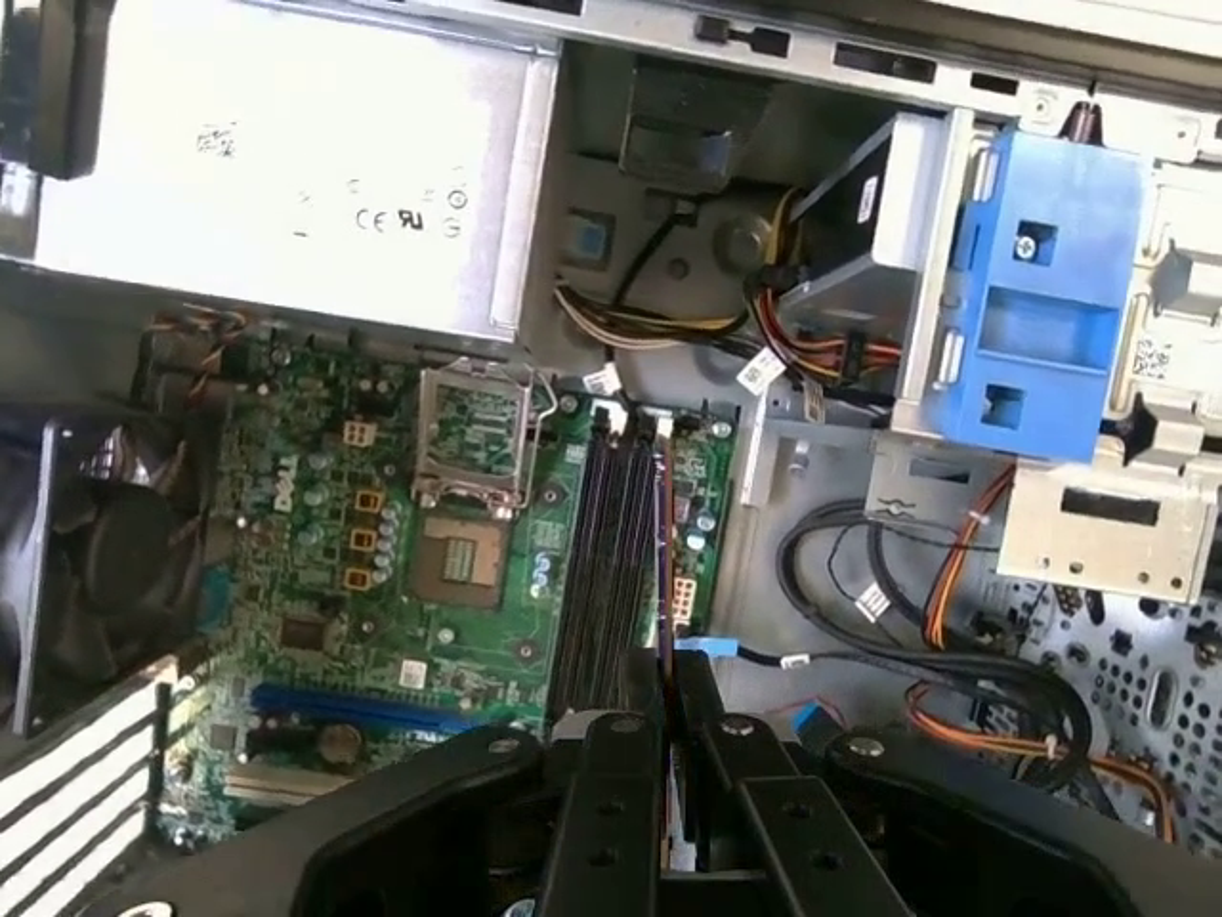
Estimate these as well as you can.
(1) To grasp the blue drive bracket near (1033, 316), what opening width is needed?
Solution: 4.4 centimetres
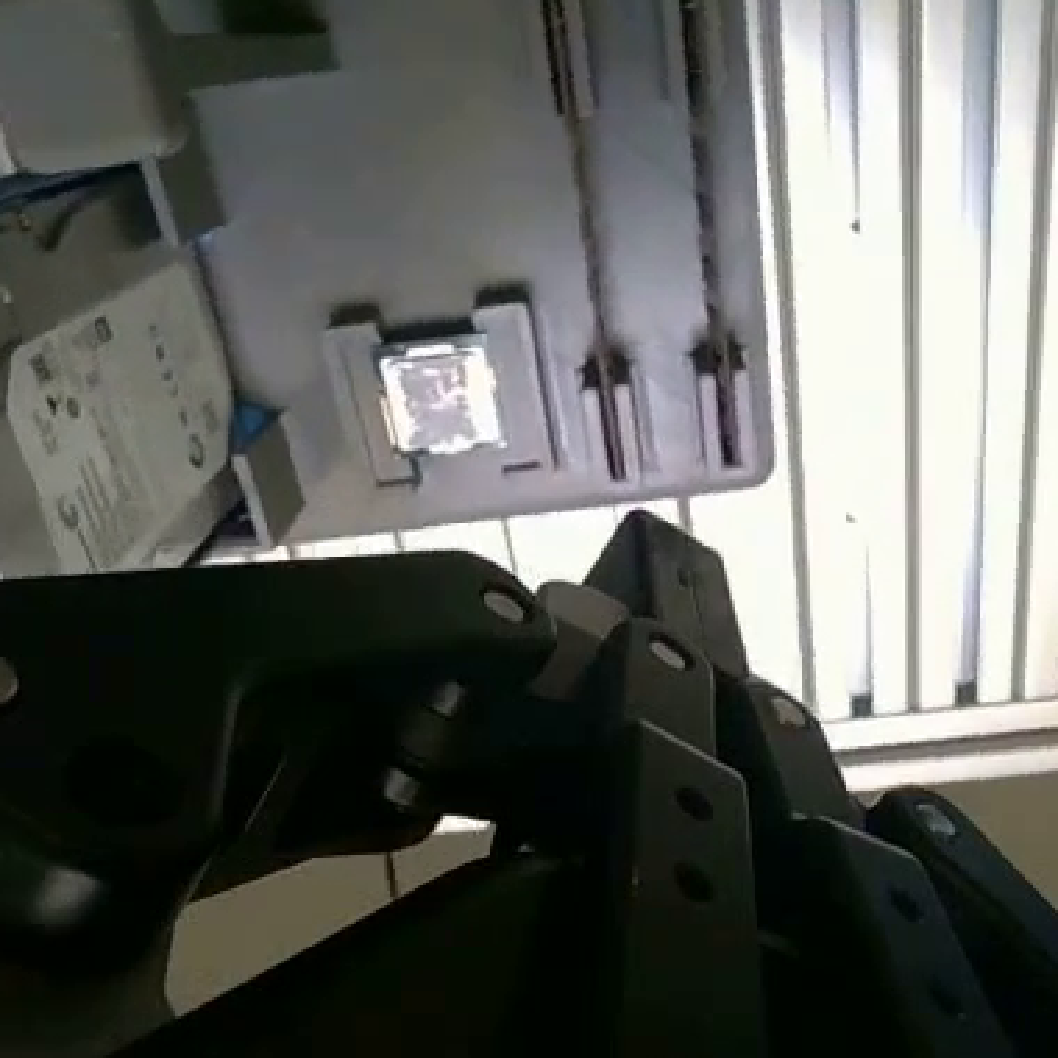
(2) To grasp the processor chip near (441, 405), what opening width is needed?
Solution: 3.5 centimetres
